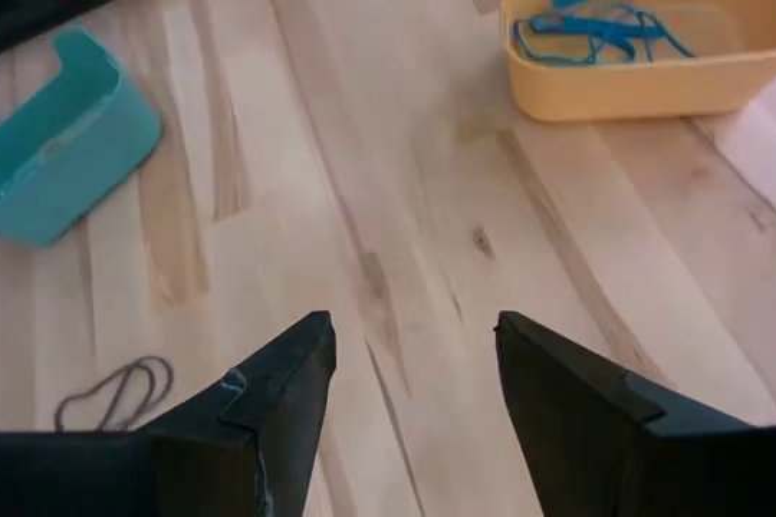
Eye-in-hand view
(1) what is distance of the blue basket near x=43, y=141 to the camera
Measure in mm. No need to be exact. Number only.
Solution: 378
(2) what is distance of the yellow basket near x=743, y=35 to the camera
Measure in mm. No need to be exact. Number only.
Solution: 277
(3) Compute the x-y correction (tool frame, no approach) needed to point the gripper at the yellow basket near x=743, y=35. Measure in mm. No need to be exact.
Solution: right by 207 / up by 82
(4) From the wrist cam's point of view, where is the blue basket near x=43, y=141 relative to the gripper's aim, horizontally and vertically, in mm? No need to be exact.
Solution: left by 286 / up by 10
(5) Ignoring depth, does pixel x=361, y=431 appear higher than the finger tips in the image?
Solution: no
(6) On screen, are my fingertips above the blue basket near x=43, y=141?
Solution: no
